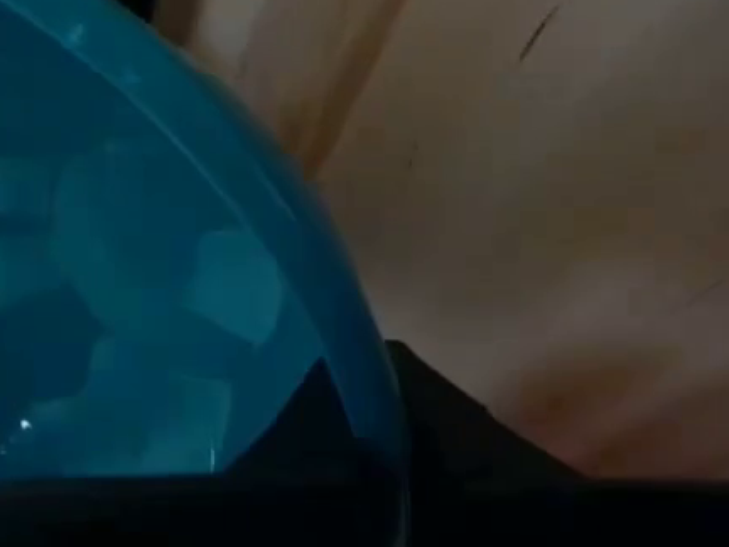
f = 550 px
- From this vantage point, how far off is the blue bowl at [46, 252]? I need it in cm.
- 13.5 centimetres
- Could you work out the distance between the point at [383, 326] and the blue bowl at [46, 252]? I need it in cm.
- 9.1 centimetres
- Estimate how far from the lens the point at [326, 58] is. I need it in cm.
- 12.7 centimetres
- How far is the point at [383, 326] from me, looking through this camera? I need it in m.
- 0.153 metres
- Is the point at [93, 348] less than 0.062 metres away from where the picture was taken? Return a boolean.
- false
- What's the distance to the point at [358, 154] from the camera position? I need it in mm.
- 133 millimetres
